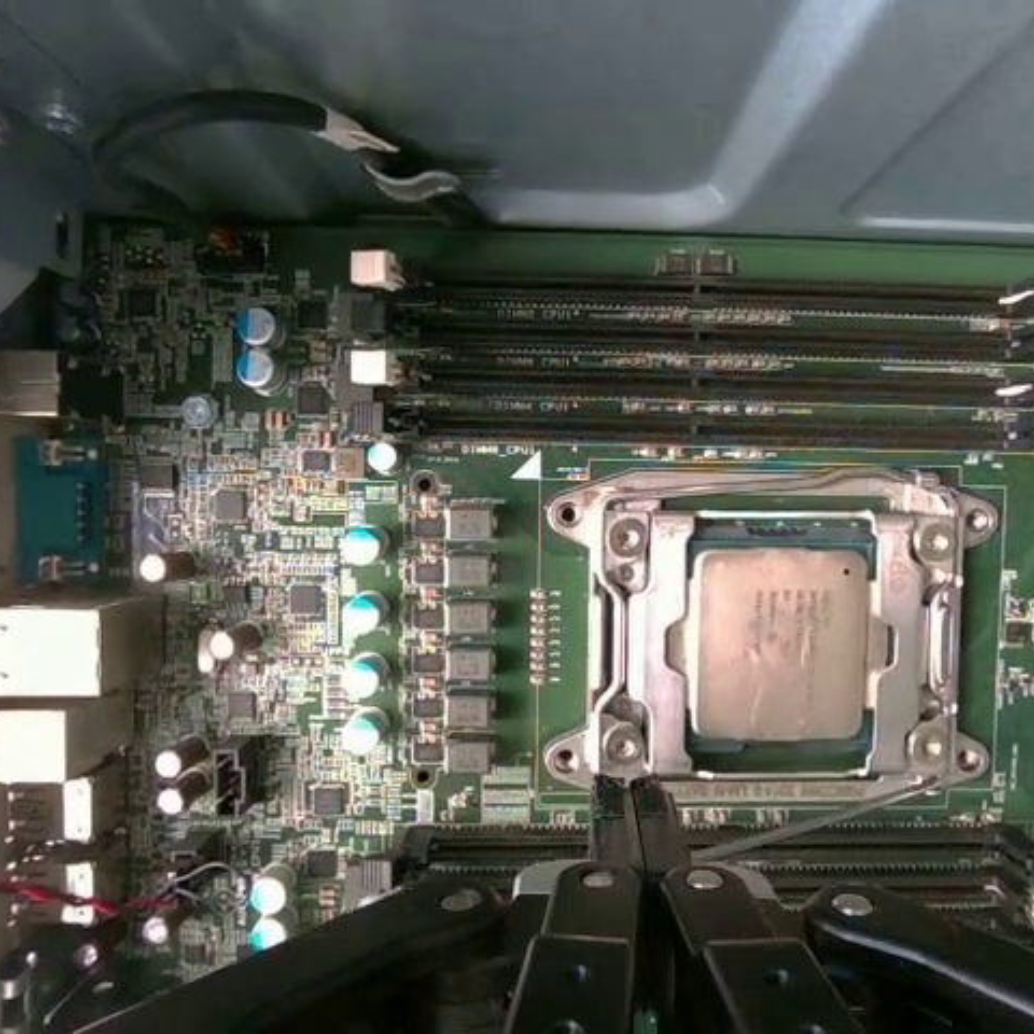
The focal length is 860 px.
Poking the cpu so it moves toward the image's vertical centre line: left or right side?
(a) left
(b) right
(b)
Panning which way, right or left, would bring the cpu through the centre of the view before it exits?
(a) right
(b) left
(a)
